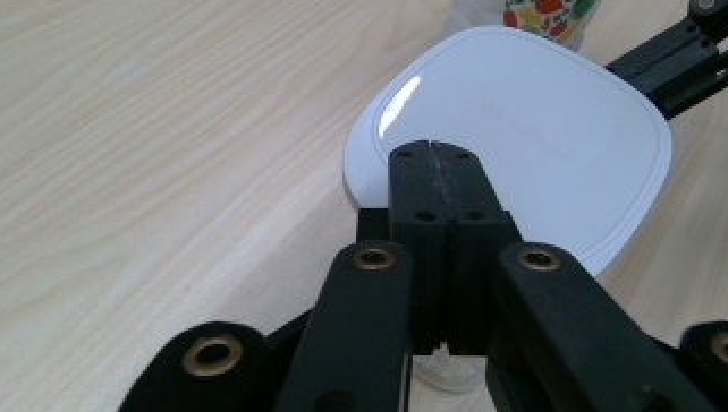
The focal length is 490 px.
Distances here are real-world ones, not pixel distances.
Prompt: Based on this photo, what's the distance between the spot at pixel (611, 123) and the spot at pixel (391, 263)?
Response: 7.7 cm

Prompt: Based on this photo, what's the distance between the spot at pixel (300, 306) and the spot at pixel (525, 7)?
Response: 18.5 cm

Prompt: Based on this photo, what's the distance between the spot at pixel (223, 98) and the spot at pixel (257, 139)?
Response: 3.8 cm

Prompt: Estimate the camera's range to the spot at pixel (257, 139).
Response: Somewhere near 27.4 cm.

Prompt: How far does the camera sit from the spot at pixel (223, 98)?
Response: The spot at pixel (223, 98) sits about 29.0 cm away.

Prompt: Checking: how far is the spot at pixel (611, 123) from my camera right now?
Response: The depth is 11.7 cm.

